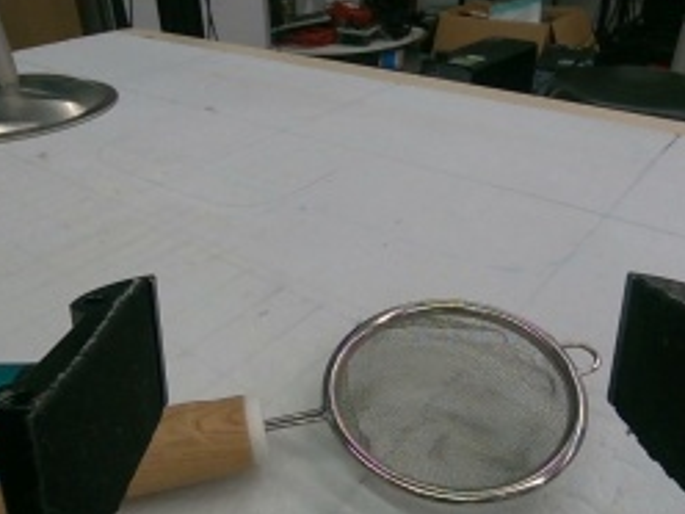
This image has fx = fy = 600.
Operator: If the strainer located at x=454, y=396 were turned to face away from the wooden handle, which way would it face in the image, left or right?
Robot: right
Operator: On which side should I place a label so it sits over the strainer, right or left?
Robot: right
